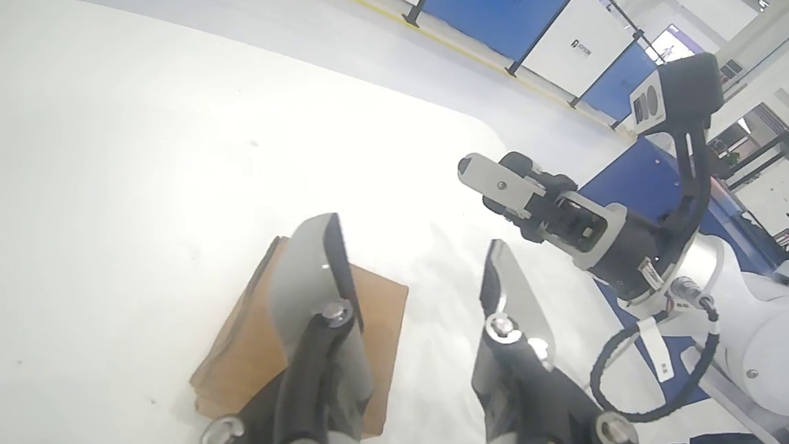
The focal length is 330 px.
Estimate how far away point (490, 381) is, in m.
0.092
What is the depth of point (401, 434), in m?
0.235
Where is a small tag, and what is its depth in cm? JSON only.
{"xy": [650, 334], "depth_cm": 19.1}
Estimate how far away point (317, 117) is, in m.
0.393
